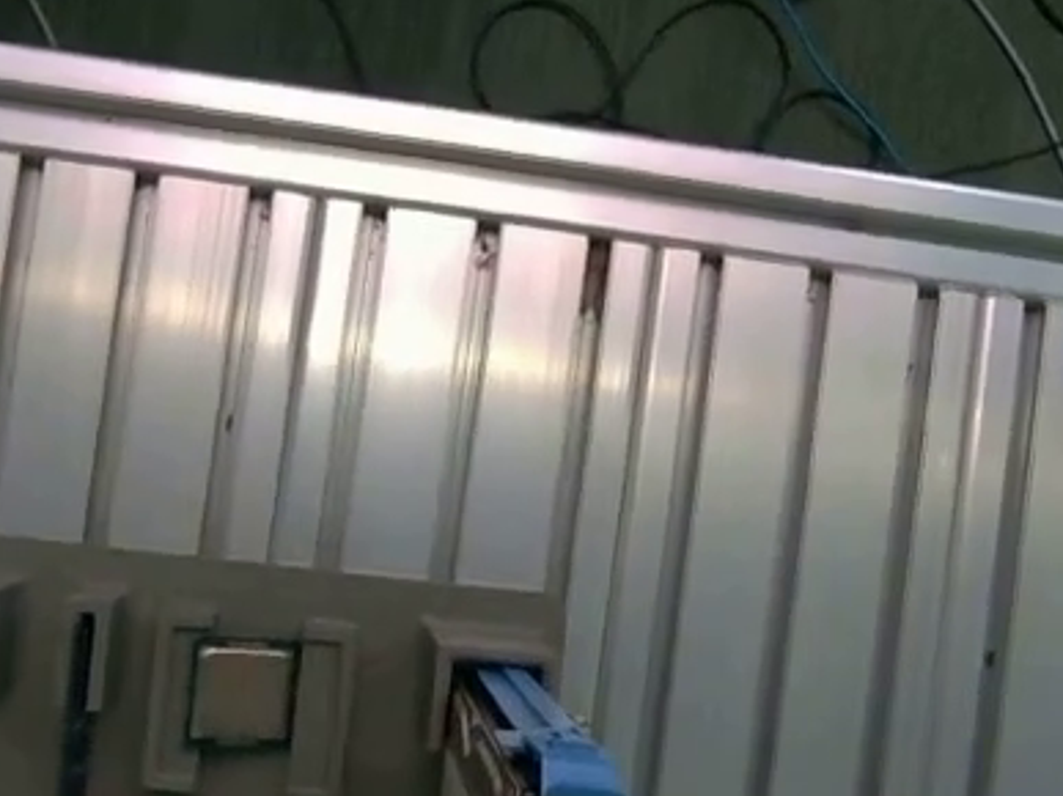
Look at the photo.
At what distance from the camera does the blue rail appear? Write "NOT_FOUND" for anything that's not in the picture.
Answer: Approximately 219mm.
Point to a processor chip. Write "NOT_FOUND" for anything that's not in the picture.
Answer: (x=240, y=693)
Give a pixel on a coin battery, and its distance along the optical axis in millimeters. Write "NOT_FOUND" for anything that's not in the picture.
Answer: NOT_FOUND
